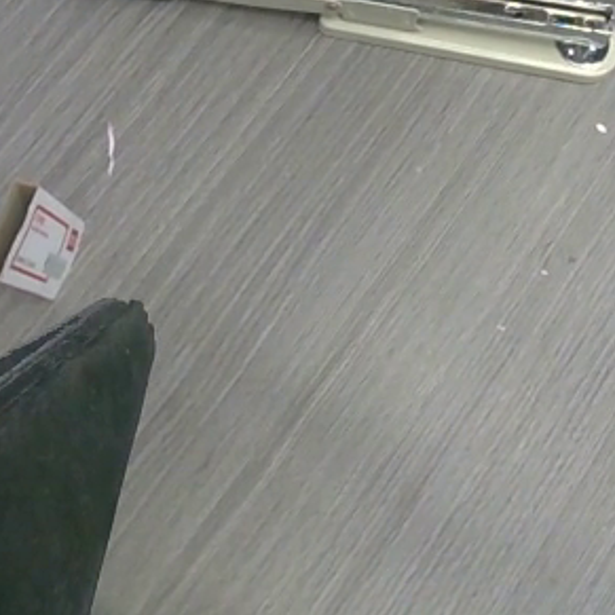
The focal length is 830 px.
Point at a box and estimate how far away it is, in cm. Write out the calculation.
Location: (30, 250)
Opposite edges: (12, 285), (54, 200)
Apparent span = sqrt((54 - 12)^2 + (285 - 200)^2) = 95 px
Actual span: about 3.7 cm
Depth = focal length * actual span / apparent span = 830 * 3.7 / 95 = 32.3 cm
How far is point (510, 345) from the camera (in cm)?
39.2
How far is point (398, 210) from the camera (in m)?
0.40
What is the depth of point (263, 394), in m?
0.38
